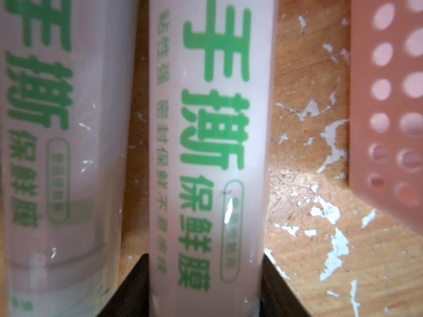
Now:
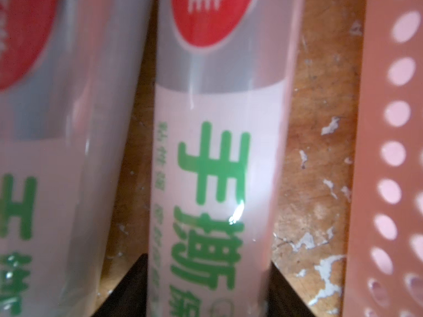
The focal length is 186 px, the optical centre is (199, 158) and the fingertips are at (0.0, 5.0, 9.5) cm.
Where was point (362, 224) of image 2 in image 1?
[362, 87]
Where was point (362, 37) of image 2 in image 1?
out of view
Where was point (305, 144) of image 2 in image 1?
[303, 9]
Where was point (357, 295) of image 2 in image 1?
[361, 157]
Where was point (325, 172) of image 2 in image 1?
[324, 35]
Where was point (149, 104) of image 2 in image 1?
out of view
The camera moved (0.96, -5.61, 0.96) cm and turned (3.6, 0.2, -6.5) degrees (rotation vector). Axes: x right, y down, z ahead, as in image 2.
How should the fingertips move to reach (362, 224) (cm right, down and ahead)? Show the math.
Match in image 1: (362, 87)
Lens distortion: small
With the camera's turn undone = (362, 87) rotated by (-3.6, -0.2, 6.5) degrees = (364, 119)
Parallax in y = 119 − 224 = -105 px
Pixels from centre = 119 − 158 = -39 px
Depth = (focal length × move down − pixels from centre × move ahead) ÷ parallax = (186 × (-5.61) − (-39) × 0.96) ÷ (-105) = (-1043.46 − (-37.44)) ÷ (-105) = -1006.02 ÷ (-105) = 9.6 cm
Right of the camera ≈ 8.5 cm
Down from the camera ≈ 3.2 cm
Offset = (right, down, depth) − fingertips = (8.5, 3.2, 9.6) − (0.0, 5.0, 9.5) = (8.5, -1.8, 0.1) cm
Between the fingers? no
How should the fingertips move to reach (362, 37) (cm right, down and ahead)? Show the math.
Match in image 1: out of view, so can't triangulate
Estimated depth ≈ 8.9 cm
Right of the camera ≈ 7.8 cm
Down from the camera ≈ -5.5 cm
Offset = (right, down, depth) − fingertips = (7.8, -5.5, 8.9) − (0.0, 5.0, 9.5) = (7.8, -10.5, -0.6) cm
Between the fingers? no
